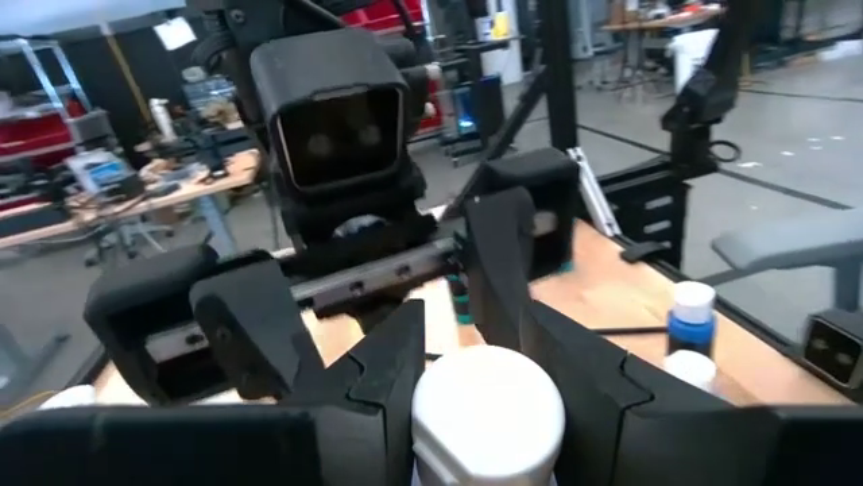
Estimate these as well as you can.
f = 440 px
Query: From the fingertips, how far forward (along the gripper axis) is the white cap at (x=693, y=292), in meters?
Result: 0.199 meters
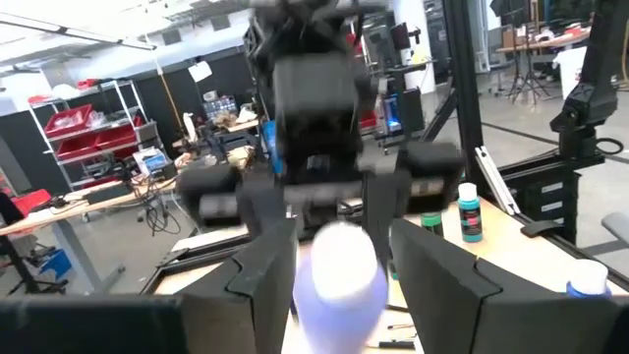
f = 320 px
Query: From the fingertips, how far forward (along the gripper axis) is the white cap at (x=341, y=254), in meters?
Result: 0.021 meters
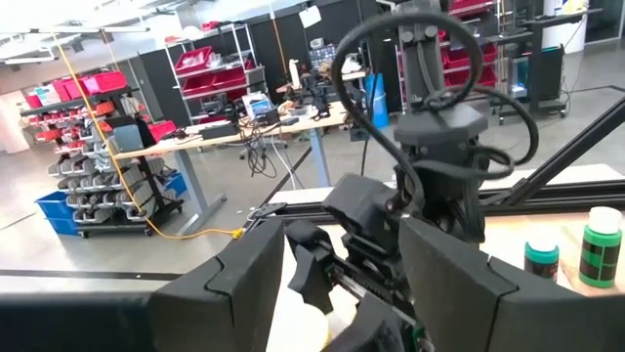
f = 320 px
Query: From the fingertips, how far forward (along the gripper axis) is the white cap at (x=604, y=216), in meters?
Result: 0.235 meters
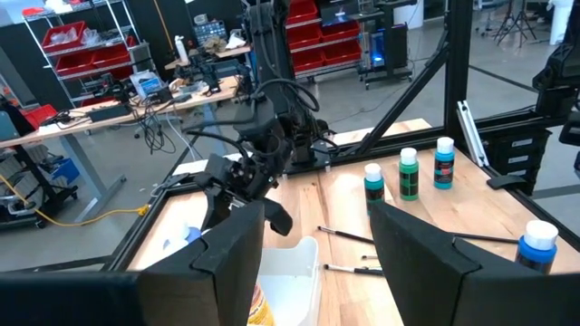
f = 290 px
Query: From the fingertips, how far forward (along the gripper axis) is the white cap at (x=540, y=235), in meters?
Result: 0.178 meters
